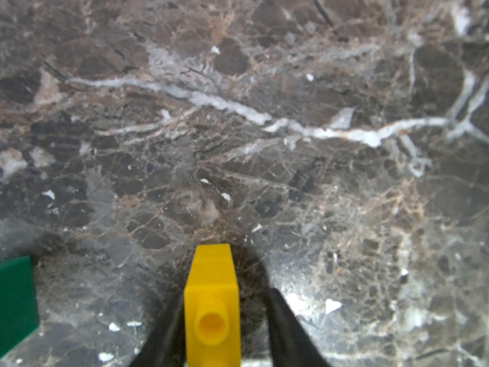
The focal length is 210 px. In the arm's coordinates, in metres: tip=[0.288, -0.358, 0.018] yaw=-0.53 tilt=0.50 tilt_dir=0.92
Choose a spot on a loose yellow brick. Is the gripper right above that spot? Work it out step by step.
Loose yellow brick: at (212, 305)
Where the gripper would land: (224, 297)
Offset right in the picture ≈ -0.006 m
Offset up in the picture ≈ 0.018 m, after correcting for the viewing angle (in raw pixels, the point is below the landing spot)
Picture right, in the arm's axes = (cos(yaw), sin(yaw)) = (cos(-0.53), sin(-0.53)) = (0.863, -0.506)
Picture up, in the arm's axes = (-sin(yaw), cos(yaw)) = (0.506, 0.863)
Move = offset right * picture right + offset up * picture up = -0.006 * (0.863, -0.506) + 0.018 * (0.506, 0.863) = (0.004, 0.019) m
Goal = tip + move = (0.288, -0.358) + (0.004, 0.019) = (0.292, -0.339) m
Length of the move = sqrt(0.004^2 + 0.019^2) = 0.019 m
Lined up (within 0.02 m)? 0.019 < 0.02, so yes
